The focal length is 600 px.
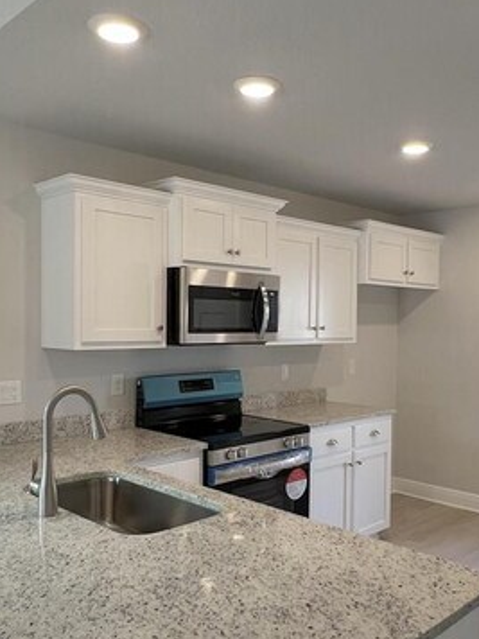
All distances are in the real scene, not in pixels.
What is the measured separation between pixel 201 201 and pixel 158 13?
1.40m

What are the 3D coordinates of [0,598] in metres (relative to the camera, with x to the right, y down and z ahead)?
(-0.48, 0.57, 1.20)

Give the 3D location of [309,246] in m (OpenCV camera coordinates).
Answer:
(0.46, -0.47, 3.94)

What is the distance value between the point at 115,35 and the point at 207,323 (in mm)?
1602

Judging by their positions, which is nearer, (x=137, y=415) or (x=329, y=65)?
(x=329, y=65)

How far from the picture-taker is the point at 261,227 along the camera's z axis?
138 inches

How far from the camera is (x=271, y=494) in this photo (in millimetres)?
3191

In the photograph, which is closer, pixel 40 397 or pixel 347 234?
pixel 40 397

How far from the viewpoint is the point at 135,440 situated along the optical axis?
2975 millimetres

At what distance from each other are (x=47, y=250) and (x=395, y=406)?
3.48m

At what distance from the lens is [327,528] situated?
5.37 feet

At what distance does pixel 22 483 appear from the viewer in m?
2.13

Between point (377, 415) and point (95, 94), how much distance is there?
2.65 metres

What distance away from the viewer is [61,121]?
9.55ft

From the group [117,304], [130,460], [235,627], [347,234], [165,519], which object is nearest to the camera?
[235,627]

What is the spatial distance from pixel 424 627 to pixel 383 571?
26cm

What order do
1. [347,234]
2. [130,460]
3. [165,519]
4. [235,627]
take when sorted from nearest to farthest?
1. [235,627]
2. [165,519]
3. [130,460]
4. [347,234]

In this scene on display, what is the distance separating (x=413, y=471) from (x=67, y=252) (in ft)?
12.1

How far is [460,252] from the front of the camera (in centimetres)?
488

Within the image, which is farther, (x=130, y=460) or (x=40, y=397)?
(x=40, y=397)

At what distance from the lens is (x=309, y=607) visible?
1.16 meters

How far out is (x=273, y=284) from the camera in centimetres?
360

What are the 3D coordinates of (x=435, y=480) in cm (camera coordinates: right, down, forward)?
(168, 139, 503)
